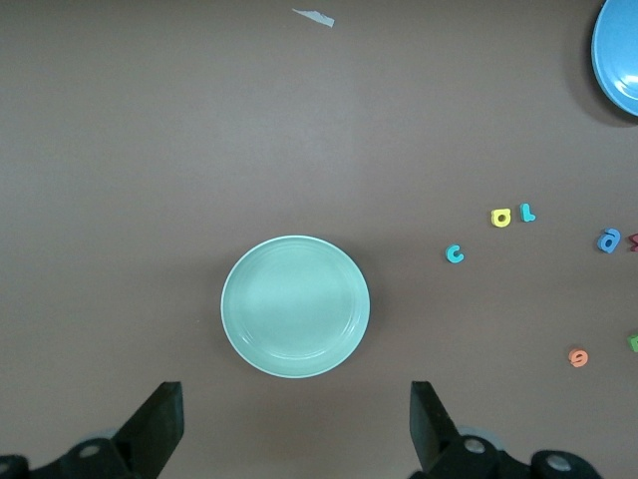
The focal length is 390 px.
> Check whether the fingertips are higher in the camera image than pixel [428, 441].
yes
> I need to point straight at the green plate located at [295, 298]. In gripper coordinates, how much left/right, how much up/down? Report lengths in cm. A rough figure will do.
3 left, then 5 down
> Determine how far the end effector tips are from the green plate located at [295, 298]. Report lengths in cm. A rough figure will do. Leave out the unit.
37
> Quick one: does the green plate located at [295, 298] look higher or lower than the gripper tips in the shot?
higher
